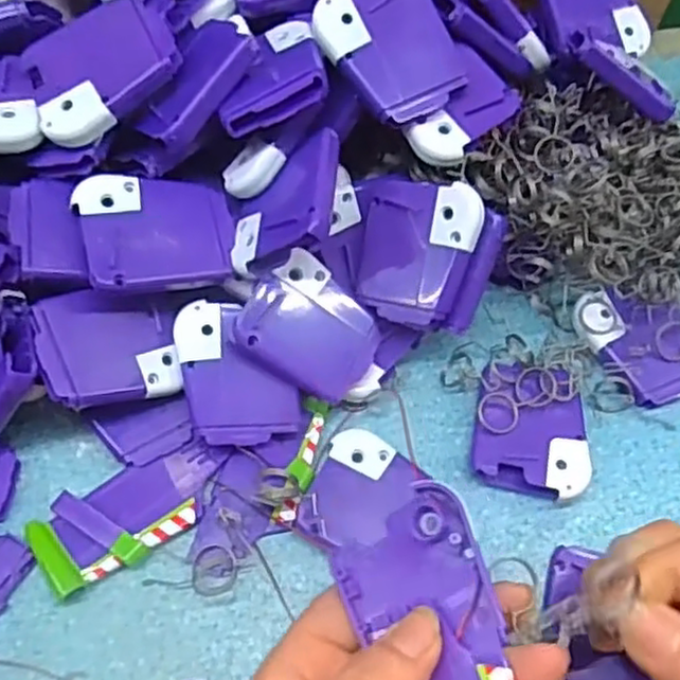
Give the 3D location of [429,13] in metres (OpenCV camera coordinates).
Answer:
(0.039, -0.143, 0.326)

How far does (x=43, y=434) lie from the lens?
13.61 inches

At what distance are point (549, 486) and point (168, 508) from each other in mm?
163

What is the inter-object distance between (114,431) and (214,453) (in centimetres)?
4.5

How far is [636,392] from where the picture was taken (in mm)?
351

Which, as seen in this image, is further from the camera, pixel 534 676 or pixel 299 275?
pixel 299 275

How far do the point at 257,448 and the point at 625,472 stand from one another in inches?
6.60

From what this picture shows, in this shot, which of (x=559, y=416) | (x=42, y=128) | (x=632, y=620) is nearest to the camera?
(x=632, y=620)

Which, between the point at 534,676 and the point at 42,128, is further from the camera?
the point at 42,128

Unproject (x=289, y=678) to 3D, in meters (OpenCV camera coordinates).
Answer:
(-0.016, 0.108, 0.242)

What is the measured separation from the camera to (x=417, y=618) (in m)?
0.243

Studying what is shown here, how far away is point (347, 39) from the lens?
0.316 meters

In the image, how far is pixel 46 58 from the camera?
1.035 feet

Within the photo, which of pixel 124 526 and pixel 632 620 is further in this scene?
pixel 124 526

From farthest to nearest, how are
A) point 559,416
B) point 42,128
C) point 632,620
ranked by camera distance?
point 559,416 → point 42,128 → point 632,620

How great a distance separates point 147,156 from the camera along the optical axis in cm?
32.3

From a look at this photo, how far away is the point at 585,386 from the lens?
1.157 feet

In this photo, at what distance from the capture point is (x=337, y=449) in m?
0.333

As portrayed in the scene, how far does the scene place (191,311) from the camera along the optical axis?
33.1cm

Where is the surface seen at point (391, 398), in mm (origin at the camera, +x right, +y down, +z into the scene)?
(24, 28, 356)

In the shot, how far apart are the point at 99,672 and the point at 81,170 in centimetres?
20.2

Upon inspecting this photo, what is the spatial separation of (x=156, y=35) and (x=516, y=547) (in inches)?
10.35

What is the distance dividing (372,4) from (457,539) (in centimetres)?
22.1
